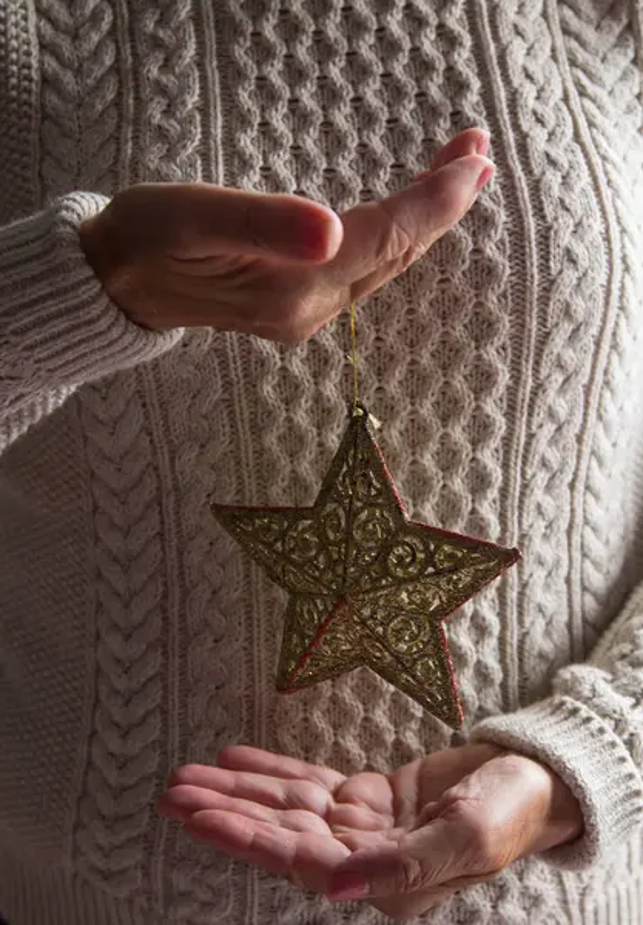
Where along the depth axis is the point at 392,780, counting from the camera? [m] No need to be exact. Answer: 0.68
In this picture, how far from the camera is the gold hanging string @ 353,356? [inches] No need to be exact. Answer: 24
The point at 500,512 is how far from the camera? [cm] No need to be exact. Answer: 69
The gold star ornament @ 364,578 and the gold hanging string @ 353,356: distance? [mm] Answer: 87
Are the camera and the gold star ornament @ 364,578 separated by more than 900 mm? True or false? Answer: False
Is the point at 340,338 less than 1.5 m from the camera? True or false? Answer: True
